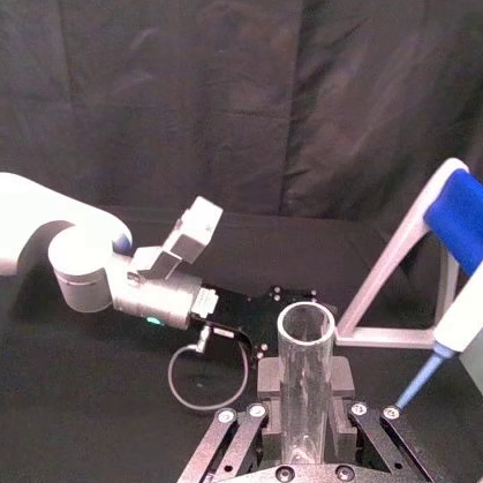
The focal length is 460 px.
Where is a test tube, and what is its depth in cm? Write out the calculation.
Position in the image: (304, 322)
Endpoints: (280, 382), (330, 382)
Span in the image = 330 - 280 = 50 px
Real span ~ 1.8 cm
Distance from the camera = focal length * real span / span in the image = 460 * 1.8 / 50 = 16.6 cm
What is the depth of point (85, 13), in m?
0.712
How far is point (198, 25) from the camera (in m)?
0.724
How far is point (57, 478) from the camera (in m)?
0.414
